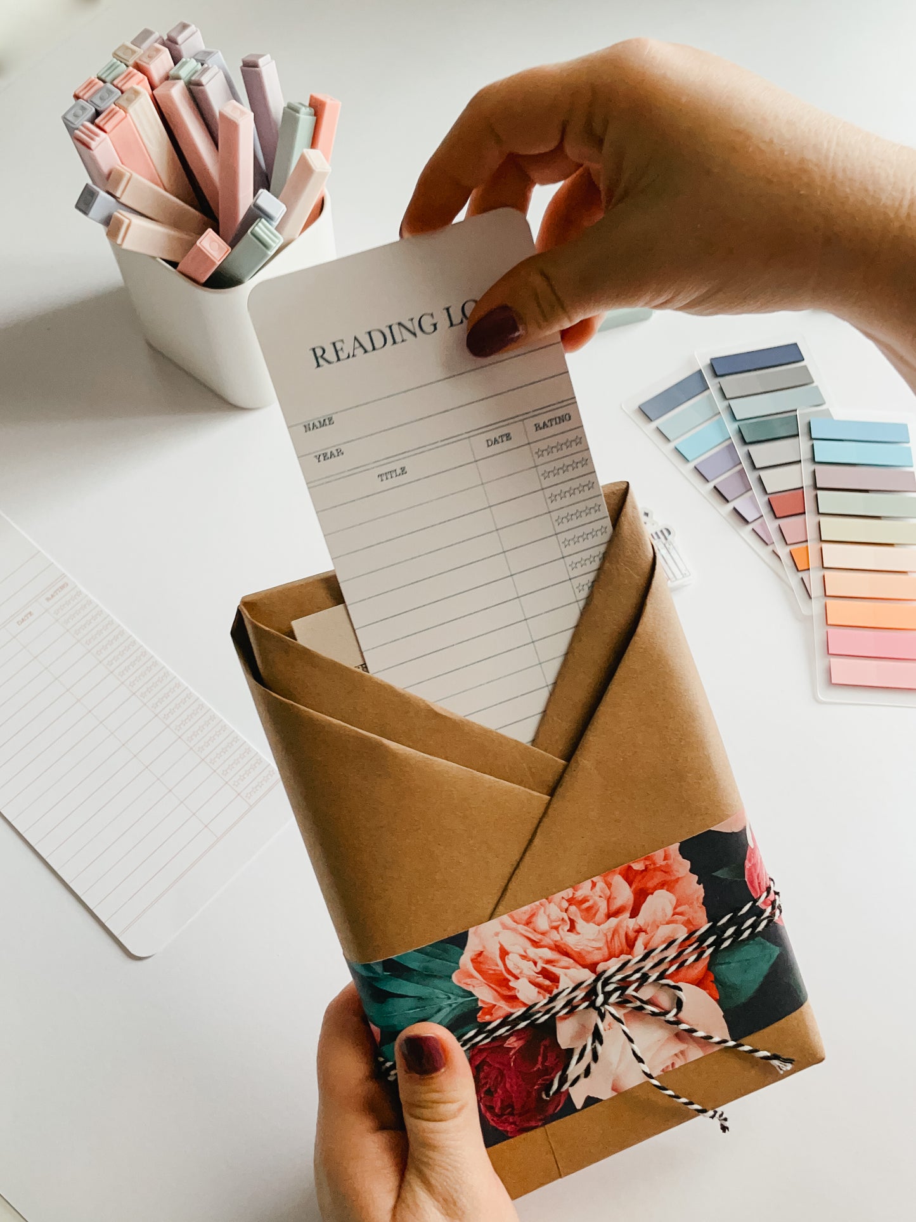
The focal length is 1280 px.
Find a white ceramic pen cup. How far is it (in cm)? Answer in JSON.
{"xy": [215, 316], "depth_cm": 48.8}
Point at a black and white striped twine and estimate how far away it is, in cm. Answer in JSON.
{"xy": [624, 996], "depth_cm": 38.9}
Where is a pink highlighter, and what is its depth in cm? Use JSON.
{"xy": [234, 165], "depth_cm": 45.5}
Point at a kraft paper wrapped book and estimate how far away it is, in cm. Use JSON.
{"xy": [532, 841], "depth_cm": 37.7}
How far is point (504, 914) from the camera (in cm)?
37.6
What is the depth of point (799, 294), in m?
0.420
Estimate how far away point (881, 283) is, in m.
0.417
